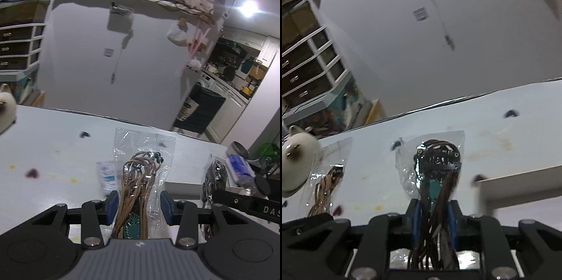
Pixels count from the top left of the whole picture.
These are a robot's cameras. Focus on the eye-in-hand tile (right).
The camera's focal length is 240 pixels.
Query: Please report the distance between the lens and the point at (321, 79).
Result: It's roughly 1045 millimeters from the lens.
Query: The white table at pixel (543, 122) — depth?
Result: That's 419 millimeters.
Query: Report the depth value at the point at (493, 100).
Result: 531 millimeters or so.
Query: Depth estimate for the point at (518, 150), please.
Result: 399 millimeters, roughly.
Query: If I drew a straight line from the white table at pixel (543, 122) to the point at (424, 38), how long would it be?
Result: 844 millimeters or so.
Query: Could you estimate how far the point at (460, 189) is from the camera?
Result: The point at (460, 189) sits about 392 millimeters away.
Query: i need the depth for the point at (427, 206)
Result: Somewhere near 131 millimeters.
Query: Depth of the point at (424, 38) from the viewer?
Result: Its depth is about 1090 millimeters.
